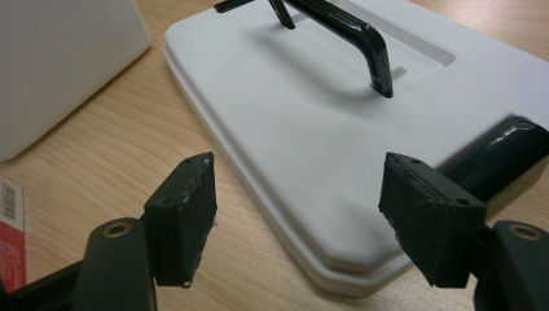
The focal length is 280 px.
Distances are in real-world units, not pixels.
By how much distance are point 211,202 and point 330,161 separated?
0.208 feet

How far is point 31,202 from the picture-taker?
0.559 ft

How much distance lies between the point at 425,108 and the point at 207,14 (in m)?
0.181

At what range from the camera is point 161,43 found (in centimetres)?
26.2

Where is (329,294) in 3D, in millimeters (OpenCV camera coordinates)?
(25, 62, 125)

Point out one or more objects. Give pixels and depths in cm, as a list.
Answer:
- bin lid (337, 156): 13.4 cm

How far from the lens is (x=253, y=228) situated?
147 millimetres

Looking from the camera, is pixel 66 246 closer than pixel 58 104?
Yes

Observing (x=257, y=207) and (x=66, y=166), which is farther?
(x=66, y=166)

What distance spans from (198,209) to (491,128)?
14.1cm

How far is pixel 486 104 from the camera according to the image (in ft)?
0.471

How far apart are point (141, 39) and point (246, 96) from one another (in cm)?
13.4

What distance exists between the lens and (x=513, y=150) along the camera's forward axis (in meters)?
0.126

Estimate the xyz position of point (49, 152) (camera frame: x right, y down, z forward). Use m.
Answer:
(-0.155, -0.003, 0.193)

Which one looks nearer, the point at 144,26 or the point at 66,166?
the point at 66,166

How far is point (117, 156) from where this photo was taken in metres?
0.186

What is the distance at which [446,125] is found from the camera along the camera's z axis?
0.138 metres

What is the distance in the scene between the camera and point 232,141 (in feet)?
0.506
